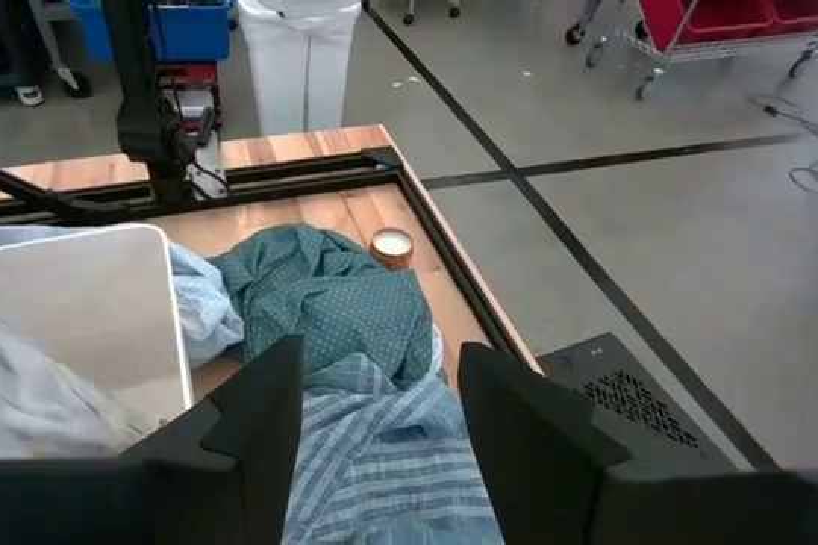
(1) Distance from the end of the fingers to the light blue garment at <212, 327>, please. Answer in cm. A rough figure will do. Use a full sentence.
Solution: The gap from the gripper tips to the light blue garment at <212, 327> is around 42 centimeters.
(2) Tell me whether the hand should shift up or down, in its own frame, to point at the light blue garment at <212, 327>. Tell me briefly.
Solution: The gripper should go down.
